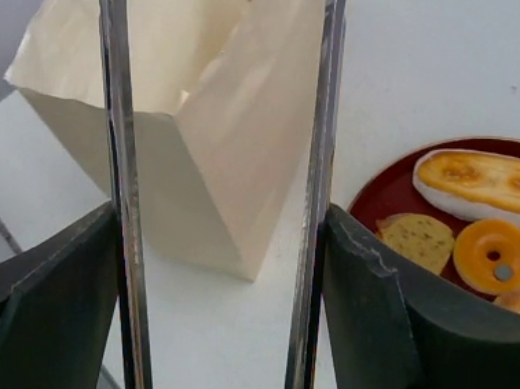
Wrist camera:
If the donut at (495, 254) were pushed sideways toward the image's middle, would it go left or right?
left
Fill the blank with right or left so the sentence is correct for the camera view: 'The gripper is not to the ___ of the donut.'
right
